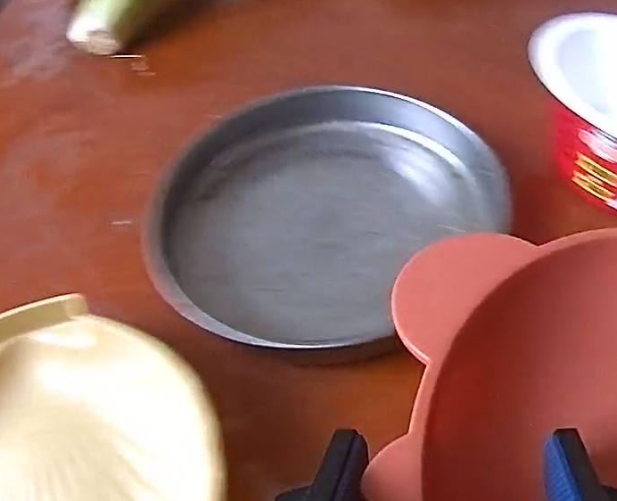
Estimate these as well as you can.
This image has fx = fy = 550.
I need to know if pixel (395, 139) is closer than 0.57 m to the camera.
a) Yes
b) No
a
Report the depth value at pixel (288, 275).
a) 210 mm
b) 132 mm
a
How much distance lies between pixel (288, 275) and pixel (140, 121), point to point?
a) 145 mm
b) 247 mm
a
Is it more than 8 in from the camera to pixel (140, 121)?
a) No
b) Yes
b
